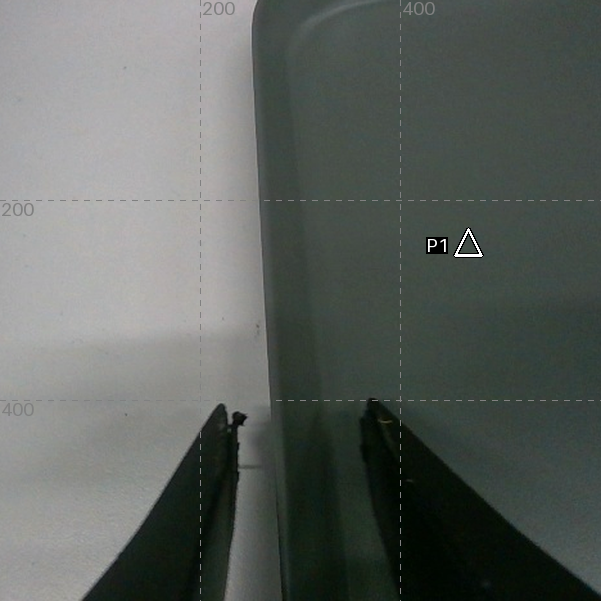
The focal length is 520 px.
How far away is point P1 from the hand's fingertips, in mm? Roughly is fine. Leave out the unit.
59
